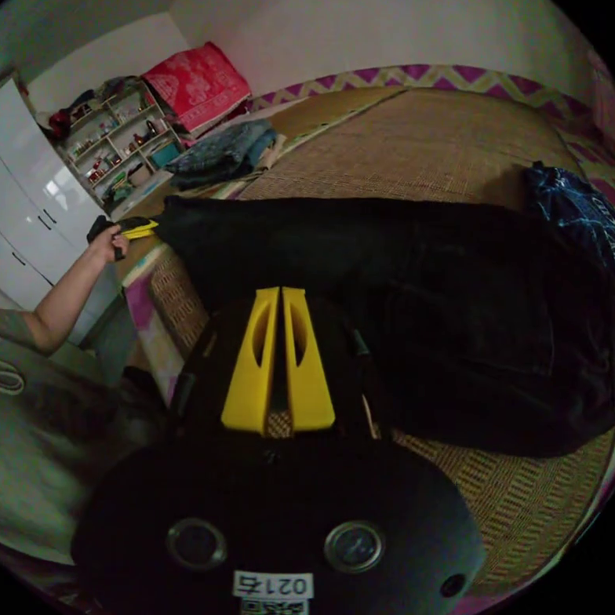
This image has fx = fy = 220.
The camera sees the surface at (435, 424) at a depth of 22.5 cm.
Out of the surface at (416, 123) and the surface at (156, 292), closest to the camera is the surface at (156, 292).
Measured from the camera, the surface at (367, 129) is 81.9 cm away.
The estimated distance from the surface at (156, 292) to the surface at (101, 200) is 376.3 cm.
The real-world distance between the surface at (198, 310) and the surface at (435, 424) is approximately 52.6 cm.
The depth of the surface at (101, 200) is 233.2 cm.
